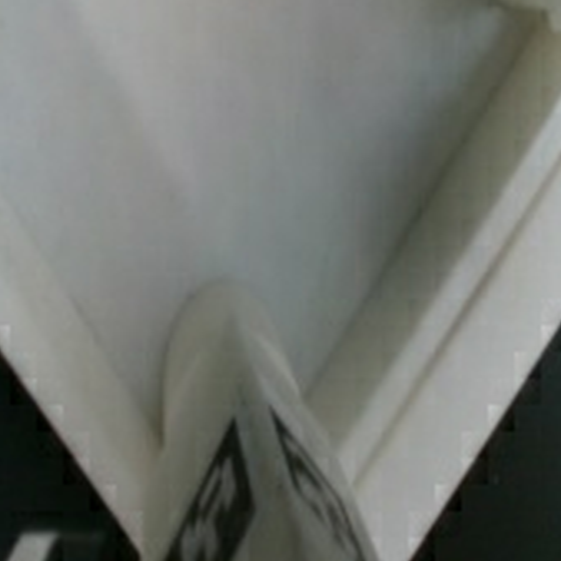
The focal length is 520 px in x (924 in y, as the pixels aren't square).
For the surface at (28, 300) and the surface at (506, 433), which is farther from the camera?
the surface at (506, 433)

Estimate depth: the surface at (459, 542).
17.7 cm

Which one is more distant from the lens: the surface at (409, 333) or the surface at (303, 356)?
the surface at (303, 356)

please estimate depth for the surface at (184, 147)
13.8 cm

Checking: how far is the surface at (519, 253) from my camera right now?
13.4 cm

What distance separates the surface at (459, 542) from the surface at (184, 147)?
11.8 cm

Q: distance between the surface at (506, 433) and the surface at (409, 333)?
6.4 cm

